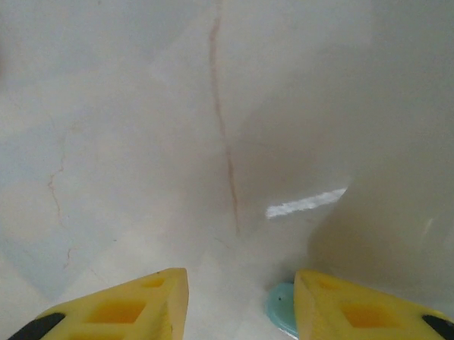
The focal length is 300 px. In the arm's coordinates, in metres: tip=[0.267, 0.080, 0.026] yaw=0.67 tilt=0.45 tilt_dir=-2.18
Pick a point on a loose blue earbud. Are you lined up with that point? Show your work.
Loose blue earbud: pixel (282, 313)
Going straight down, the gripper lands at: (256, 255)
Error right in the image ≈ 0.014 m
Error up in the image ≈ -0.010 m
Image right, in the arm's axes = (cos(yaw), sin(yaw)) = (cos(0.67), sin(0.67)) = (0.784, 0.621)
Image up, in the arm's axes = (-sin(yaw), cos(yaw)) = (-0.621, 0.784)
Move = error right × image right + error up × image up = 0.014 × (0.784, 0.621) + (-0.010) × (-0.621, 0.784) = (0.017, 0.001) m
Target = tip + move = (0.267, 0.080) + (0.017, 0.001) = (0.284, 0.081) m
Distance to move = √(0.017² + 0.001²) = 0.017 m
Lined up (within 0.02 m)? 0.017 < 0.02, so yes
